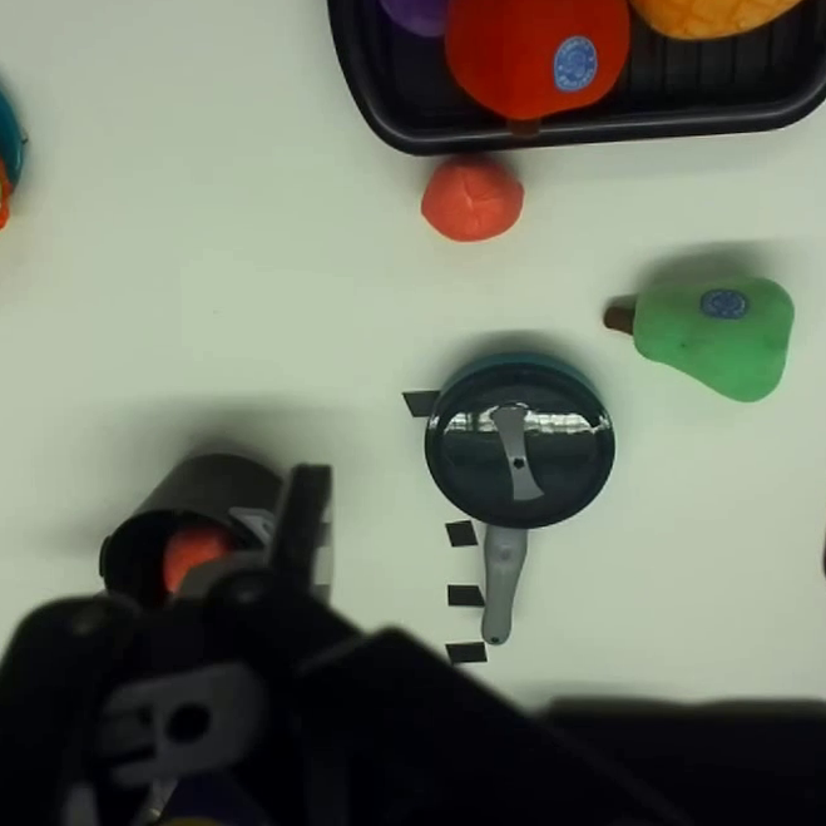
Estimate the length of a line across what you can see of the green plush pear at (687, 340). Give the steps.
Actual size ≈ 7.9 cm
Opposite edges: (633, 340), (789, 340)
Size in pixels = 789 - 633 = 156 px
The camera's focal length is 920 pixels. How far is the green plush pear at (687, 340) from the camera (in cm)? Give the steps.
Depth = focal length × actual size / size in pixels = 920 × 7.9 / 156 = 46.6 cm
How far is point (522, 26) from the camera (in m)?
0.374
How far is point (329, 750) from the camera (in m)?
0.095
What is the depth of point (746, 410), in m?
0.554
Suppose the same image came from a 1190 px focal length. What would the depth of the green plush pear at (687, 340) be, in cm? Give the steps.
Depth = focal length × actual size / size in pixels = 1190 × 7.9 / 156 = 60.3 cm
